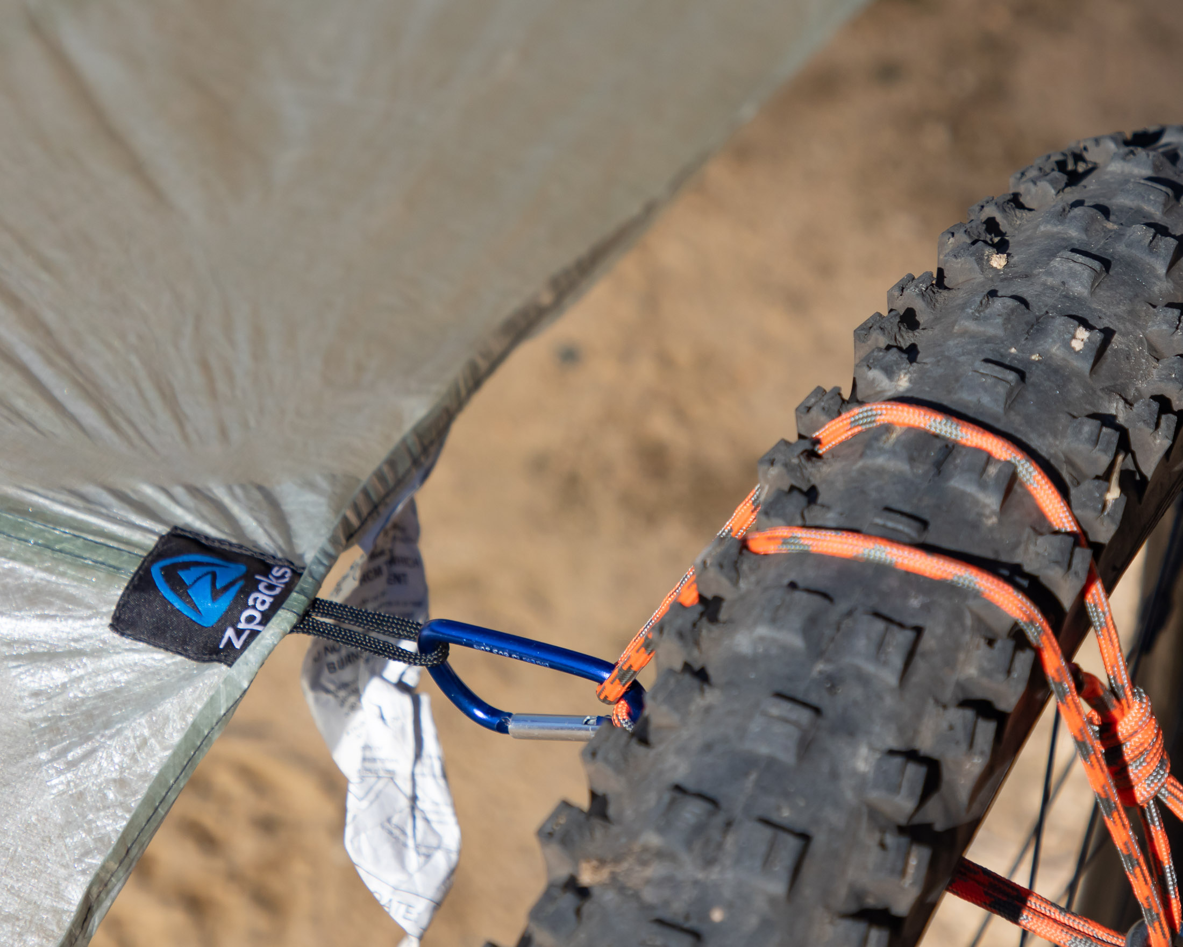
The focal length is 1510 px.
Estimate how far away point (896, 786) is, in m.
0.29
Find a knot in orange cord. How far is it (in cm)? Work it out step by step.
Location: (1127, 740)
Edges: (1087, 671), (1154, 797)
Span in pixels = sqrt((1154 - 1087)^2 + (797 - 671)^2) = 143 px
Actual span ≈ 3.1 cm
Distance = focal length * actual span / span in pixels = 1510 * 3.1 / 143 = 32.7 cm
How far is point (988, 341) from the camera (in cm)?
35.3
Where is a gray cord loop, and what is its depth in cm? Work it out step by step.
Location: (367, 626)
Edges: (304, 613), (446, 655)
Span in pixels = sqrt((446 - 304)^2 + (655 - 613)^2) = 148 px
Actual span ≈ 3.9 cm
Distance = focal length * actual span / span in pixels = 1510 * 3.9 / 148 = 39.8 cm
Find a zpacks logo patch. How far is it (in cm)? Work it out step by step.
Location: (201, 595)
Edges: (116, 610), (298, 579)
Span in pixels = sqrt((298 - 116)^2 + (610 - 579)^2) = 185 px
Actual span ≈ 4.7 cm
Distance = focal length * actual span / span in pixels = 1510 * 4.7 / 185 = 38.4 cm
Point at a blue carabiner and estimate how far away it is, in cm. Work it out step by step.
Location: (528, 656)
Edges: (419, 647), (634, 720)
Span in pixels = sqrt((634 - 419)^2 + (720 - 647)^2) = 227 px
Actual span ≈ 6.0 cm
Distance = focal length * actual span / span in pixels = 1510 * 6.0 / 227 = 39.9 cm
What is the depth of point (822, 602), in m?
0.31
